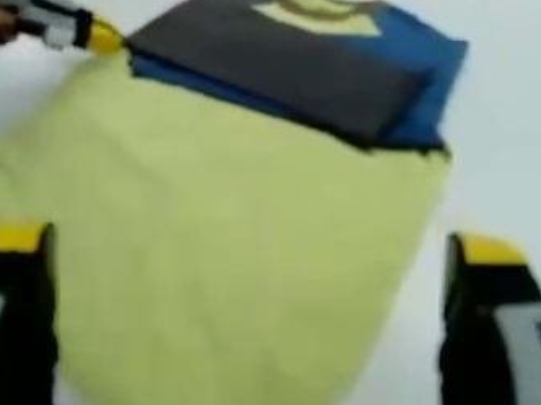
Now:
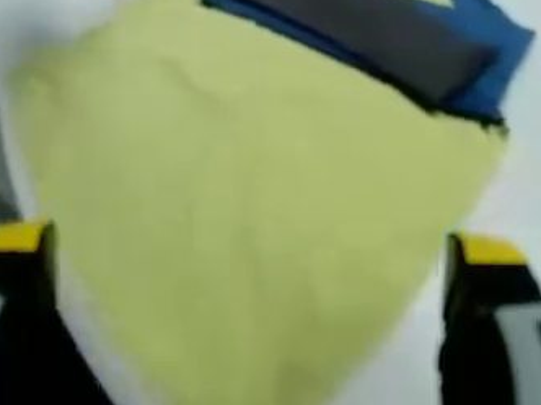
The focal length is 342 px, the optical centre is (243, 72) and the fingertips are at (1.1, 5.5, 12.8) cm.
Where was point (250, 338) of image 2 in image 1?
[221, 395]
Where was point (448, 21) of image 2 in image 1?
[377, 52]
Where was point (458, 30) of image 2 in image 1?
[388, 58]
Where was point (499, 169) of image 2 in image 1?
[443, 196]
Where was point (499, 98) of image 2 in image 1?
[437, 122]
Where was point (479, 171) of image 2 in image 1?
[422, 203]
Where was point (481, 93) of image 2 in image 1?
[417, 120]
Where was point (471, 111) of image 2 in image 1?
[409, 141]
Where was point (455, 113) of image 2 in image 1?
[392, 146]
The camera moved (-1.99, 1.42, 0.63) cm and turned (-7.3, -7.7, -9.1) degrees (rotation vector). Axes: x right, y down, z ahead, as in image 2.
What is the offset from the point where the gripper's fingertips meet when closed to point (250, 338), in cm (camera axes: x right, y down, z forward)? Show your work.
Match in image 1: (221, 395)
Lens distortion: too large to triangulate
Estimated depth ≈ 11.9 cm
Right of the camera ≈ 0.3 cm
Down from the camera ≈ 11.9 cm
From the fingertips = (right, down, depth) − fingertips = (0.3, 11.9, 11.9) − (1.1, 5.5, 12.8) = (-0.8, 6.4, -0.9) cm
Between the fingers? no
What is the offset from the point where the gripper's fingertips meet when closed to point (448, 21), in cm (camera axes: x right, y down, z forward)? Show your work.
Match in image 1: (377, 52)
Lens distortion: too large to triangulate
Estimated depth ≈ 26.3 cm
Right of the camera ≈ 18.3 cm
Down from the camera ≈ -4.5 cm
From the fingertips = (right, down, depth) − fingertips = (18.3, -4.5, 26.3) − (1.1, 5.5, 12.8) = (17.2, -10.0, 13.5) cm
Between the fingers? no
